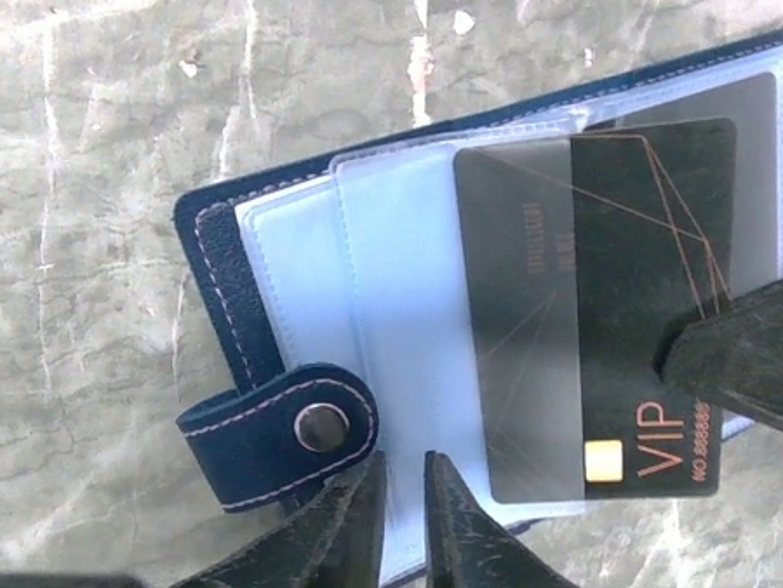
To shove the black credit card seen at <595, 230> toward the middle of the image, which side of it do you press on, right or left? Right
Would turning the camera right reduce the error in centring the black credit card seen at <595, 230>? Yes
